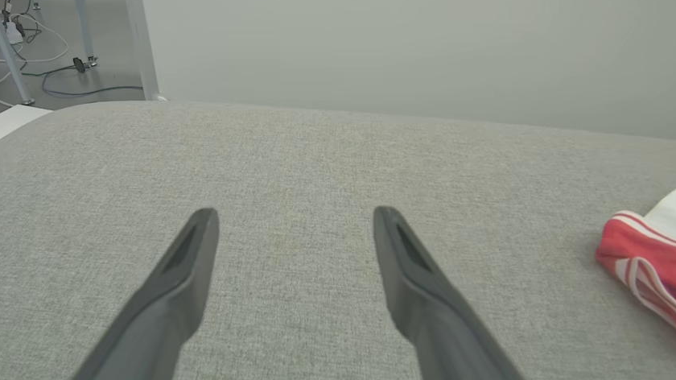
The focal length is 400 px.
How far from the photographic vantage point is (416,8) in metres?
0.567

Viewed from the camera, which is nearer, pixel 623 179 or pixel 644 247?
pixel 644 247

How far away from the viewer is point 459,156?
0.346m

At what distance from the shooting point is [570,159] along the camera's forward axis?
366mm

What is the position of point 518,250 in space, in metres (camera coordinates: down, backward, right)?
(0.037, -0.256, 0.109)

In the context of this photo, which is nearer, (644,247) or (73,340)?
(73,340)

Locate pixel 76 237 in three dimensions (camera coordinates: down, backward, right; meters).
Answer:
(0.030, -0.226, -0.165)

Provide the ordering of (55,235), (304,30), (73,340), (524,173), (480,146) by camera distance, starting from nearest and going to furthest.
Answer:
1. (73,340)
2. (55,235)
3. (524,173)
4. (480,146)
5. (304,30)

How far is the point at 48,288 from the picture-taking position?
0.195m

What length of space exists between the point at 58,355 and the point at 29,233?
0.103 m

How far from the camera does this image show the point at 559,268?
0.248 metres

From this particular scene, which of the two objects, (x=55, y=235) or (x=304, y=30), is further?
(x=304, y=30)

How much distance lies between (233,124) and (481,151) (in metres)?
0.222

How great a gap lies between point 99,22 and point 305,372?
7.436 ft

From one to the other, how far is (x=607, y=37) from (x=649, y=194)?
13.94 inches

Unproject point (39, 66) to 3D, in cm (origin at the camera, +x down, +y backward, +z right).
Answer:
(-48.6, -136.3, -115.7)

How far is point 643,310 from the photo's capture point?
23.0cm

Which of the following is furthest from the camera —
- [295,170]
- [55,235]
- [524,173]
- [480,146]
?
[480,146]

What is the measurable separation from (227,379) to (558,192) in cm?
26.7

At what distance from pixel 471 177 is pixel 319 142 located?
12.4 cm

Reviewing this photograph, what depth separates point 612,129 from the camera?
65.7 cm

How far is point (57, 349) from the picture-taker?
0.170 m

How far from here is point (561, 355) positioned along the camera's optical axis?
202 millimetres
